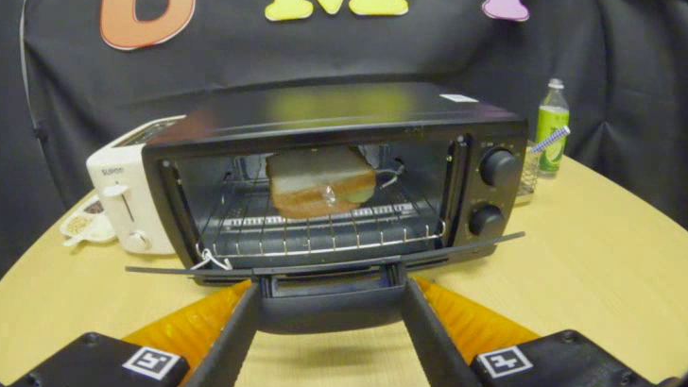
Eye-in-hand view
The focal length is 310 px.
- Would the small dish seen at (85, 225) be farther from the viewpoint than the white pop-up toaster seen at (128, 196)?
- Yes
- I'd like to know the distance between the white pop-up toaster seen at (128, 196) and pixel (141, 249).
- 82 mm
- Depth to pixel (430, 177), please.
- 299 mm
